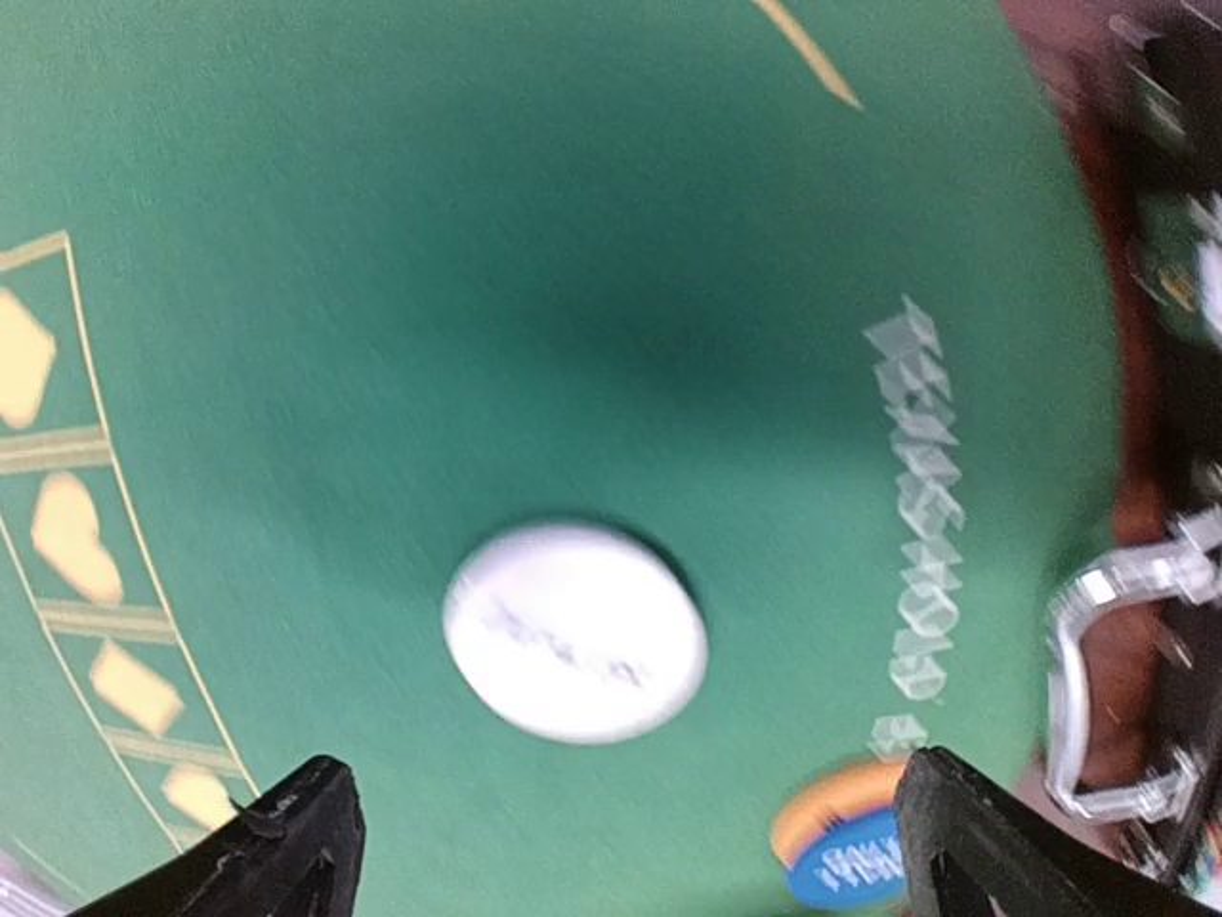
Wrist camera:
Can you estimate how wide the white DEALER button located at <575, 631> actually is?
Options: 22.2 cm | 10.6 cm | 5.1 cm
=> 5.1 cm
